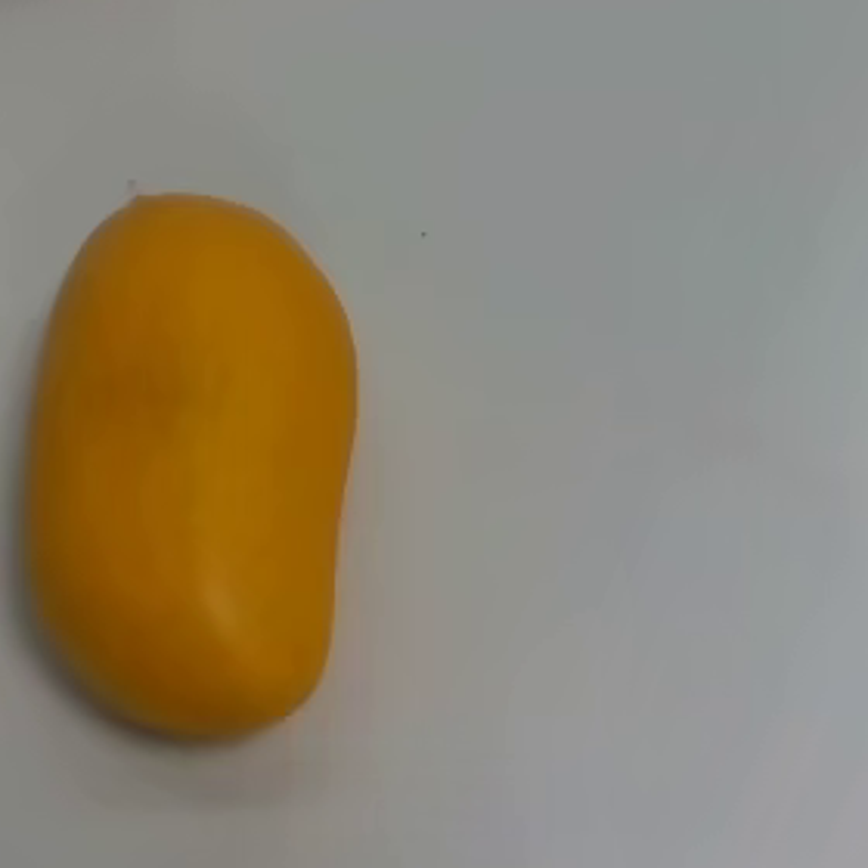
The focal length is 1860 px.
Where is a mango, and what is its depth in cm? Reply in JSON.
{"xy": [196, 379], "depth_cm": 37.4}
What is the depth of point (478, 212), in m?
0.472
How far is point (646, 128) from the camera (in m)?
0.491
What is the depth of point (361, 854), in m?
0.371
